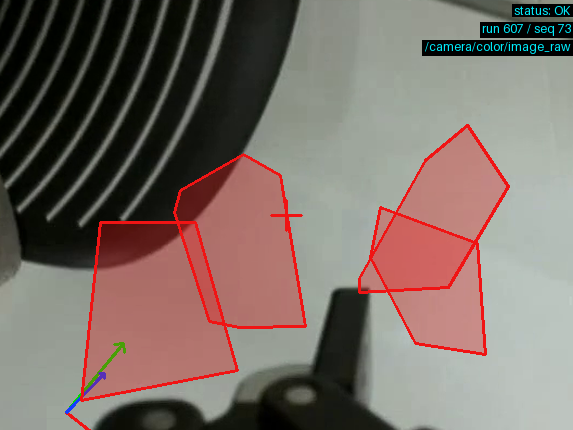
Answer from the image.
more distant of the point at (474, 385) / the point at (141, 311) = point at (141, 311)
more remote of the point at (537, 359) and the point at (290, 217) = point at (290, 217)
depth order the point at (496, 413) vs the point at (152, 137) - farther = point at (496, 413)
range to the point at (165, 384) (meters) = 1.50
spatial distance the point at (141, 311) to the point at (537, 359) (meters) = 0.71
